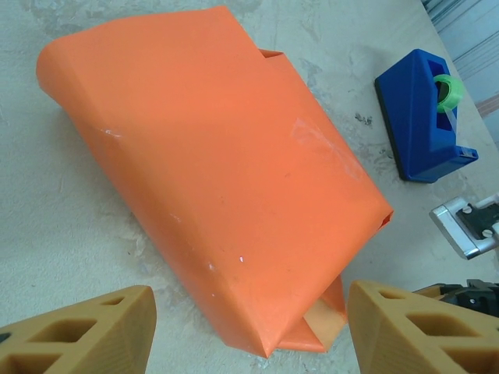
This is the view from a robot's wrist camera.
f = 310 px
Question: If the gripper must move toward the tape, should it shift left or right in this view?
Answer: Right

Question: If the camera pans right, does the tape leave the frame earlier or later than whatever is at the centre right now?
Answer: Later

